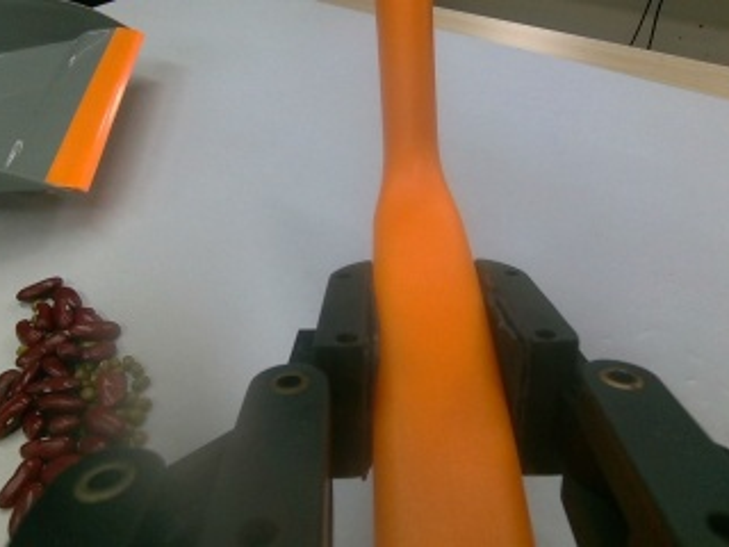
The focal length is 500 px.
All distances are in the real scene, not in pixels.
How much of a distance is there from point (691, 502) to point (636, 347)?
0.13 meters

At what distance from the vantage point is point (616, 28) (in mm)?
1216

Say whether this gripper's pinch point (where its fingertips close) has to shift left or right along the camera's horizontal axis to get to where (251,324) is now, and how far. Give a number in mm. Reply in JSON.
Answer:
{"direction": "left", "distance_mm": 54}

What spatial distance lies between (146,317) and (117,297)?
0.02m

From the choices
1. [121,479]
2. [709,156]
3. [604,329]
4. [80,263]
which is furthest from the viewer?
[709,156]

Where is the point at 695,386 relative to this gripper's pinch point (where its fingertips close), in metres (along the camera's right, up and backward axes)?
(0.093, -0.027, -0.040)

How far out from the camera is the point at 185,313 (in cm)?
19.0

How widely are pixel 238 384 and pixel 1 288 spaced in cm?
12.0

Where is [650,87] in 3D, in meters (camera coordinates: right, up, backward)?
(0.174, 0.113, -0.293)

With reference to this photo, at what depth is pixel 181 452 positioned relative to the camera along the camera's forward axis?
0.15 meters

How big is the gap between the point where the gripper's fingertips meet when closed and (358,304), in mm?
25

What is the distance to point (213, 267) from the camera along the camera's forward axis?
0.678 ft

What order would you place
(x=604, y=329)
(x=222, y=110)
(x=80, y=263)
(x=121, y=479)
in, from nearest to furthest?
1. (x=121, y=479)
2. (x=604, y=329)
3. (x=80, y=263)
4. (x=222, y=110)

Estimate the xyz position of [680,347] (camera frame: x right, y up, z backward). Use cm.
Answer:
(10.7, -2.5, -16.3)

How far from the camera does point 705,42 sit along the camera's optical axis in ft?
3.73

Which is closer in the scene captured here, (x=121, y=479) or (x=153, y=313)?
(x=121, y=479)

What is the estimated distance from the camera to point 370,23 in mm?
397

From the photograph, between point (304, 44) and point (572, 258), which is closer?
point (572, 258)

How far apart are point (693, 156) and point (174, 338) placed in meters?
0.25

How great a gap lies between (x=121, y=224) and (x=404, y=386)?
0.649 feet

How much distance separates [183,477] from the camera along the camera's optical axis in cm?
6.5

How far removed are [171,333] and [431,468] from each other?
139 mm

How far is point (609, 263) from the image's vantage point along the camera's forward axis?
193 mm

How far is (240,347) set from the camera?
0.18 meters

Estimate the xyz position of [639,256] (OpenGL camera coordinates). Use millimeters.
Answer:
(110, 7, -194)

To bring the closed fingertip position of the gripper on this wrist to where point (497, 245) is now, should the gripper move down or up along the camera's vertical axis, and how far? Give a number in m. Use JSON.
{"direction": "up", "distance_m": 0.020}

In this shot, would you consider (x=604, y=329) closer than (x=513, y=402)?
No
